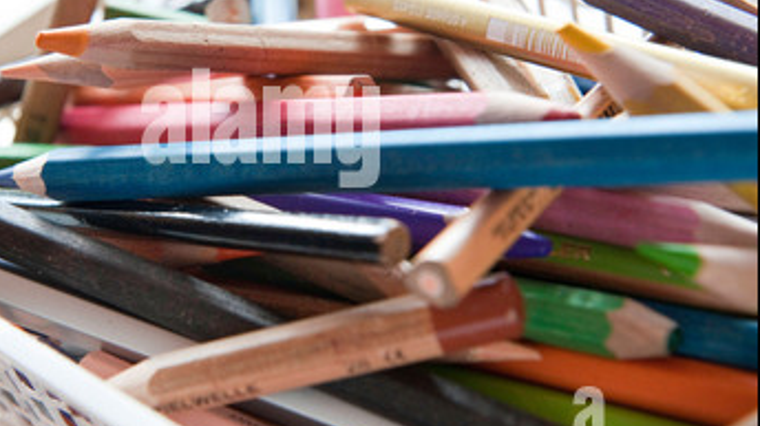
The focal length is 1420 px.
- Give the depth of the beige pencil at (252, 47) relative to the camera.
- 0.267 m
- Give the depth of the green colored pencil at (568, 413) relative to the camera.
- 0.230 m
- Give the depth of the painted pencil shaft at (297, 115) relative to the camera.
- 0.257 m
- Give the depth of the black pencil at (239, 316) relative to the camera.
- 0.242 m
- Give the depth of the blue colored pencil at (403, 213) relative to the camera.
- 0.246 m
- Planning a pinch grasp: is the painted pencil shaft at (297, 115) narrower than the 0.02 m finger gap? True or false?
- True
